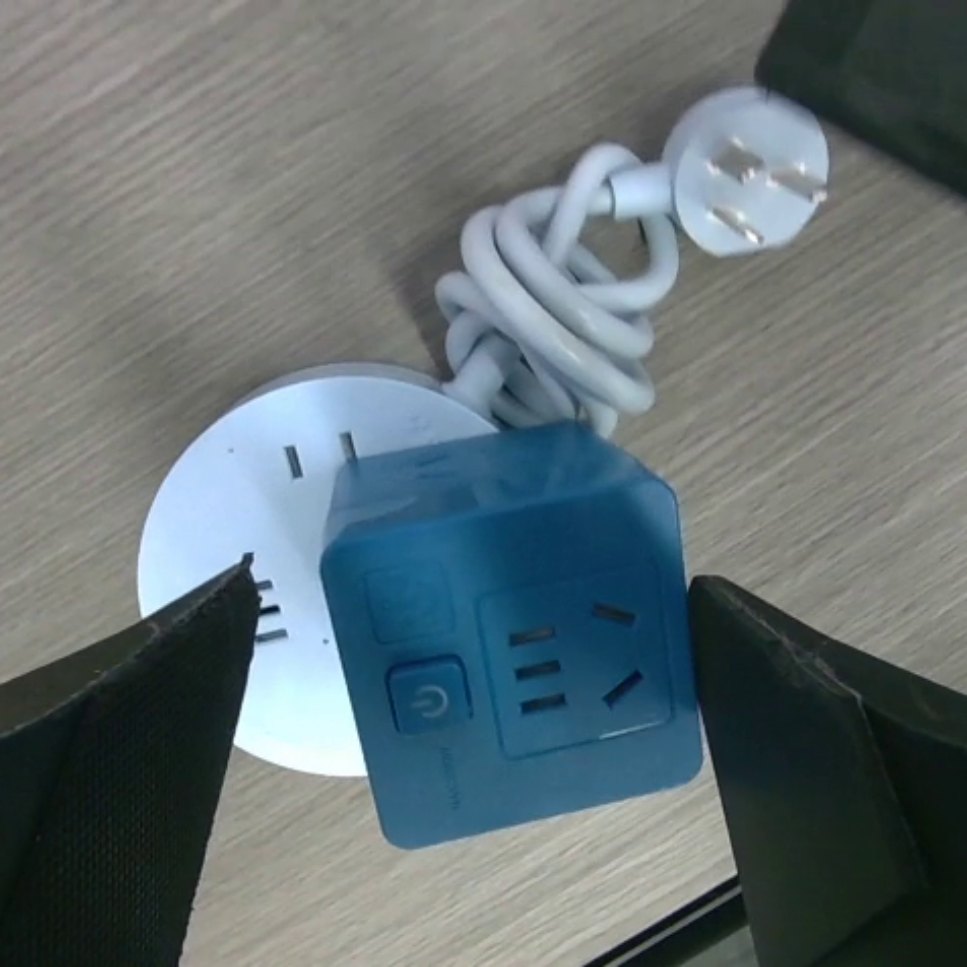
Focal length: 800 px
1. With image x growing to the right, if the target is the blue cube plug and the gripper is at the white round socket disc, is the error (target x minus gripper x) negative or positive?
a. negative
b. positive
b
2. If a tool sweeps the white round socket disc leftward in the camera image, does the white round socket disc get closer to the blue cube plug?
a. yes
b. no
b
